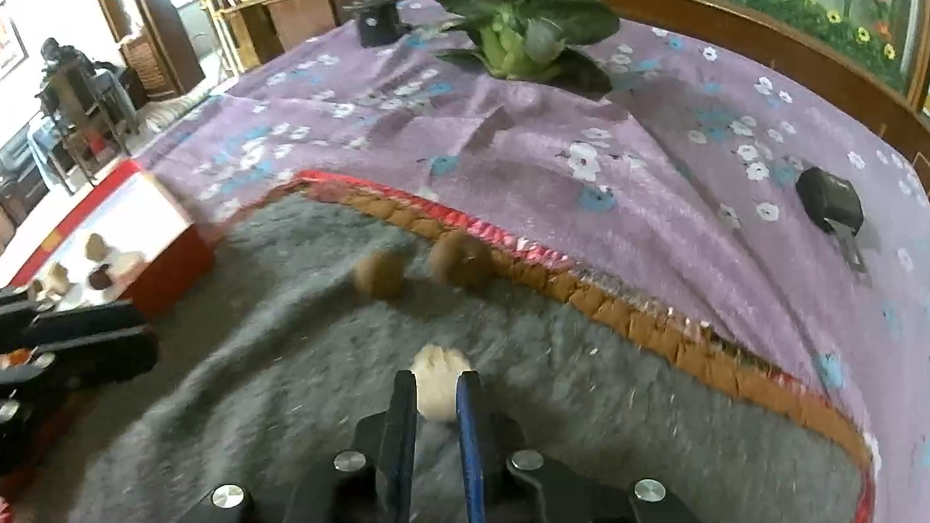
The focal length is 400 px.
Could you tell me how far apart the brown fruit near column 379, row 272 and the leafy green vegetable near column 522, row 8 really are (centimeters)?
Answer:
24.3 cm
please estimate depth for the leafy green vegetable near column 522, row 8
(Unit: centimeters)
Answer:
24.9 cm
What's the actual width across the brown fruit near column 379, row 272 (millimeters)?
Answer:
22 mm
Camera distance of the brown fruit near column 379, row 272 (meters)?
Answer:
0.172 m
